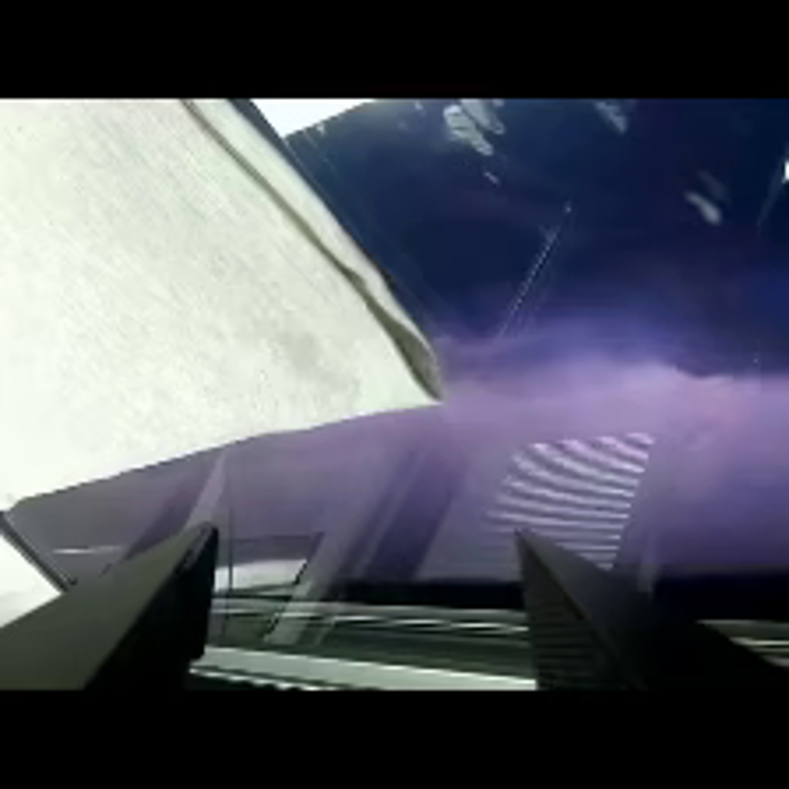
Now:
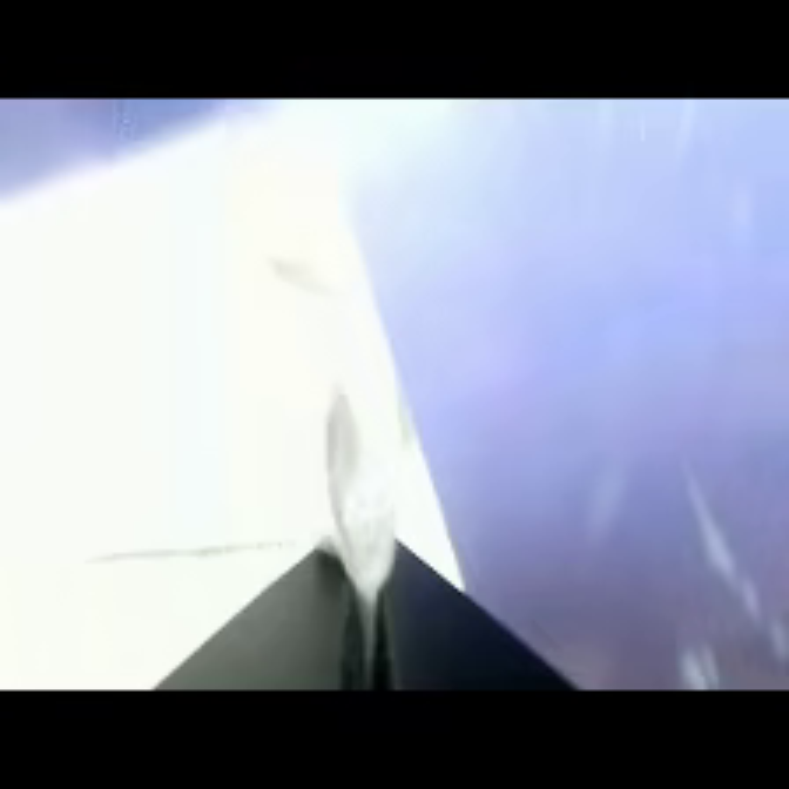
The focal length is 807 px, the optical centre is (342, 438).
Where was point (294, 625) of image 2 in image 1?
on the gripper
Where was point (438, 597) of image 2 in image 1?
on the gripper
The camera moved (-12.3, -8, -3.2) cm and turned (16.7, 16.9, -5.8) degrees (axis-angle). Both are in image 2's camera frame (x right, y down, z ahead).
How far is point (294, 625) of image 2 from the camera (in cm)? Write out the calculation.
Match in image 1: it moves with the camera, so can't triangulate
Depth by eye ≈ 11.5 cm
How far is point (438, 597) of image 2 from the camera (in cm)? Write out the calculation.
Match in image 1: it moves with the camera, so can't triangulate
Depth by eye ≈ 12.7 cm
